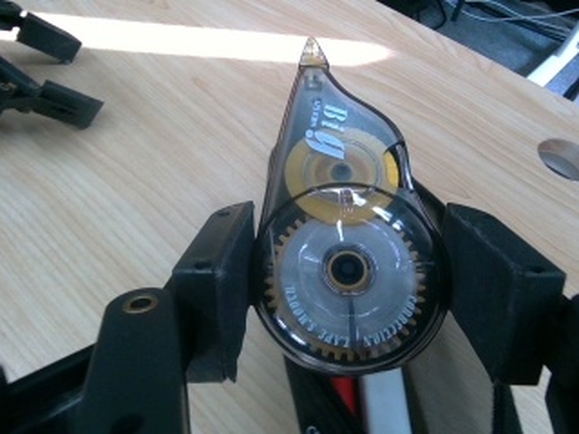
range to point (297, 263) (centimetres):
9.0
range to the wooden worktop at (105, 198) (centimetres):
26.5
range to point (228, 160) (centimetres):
29.1
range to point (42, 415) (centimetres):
6.4
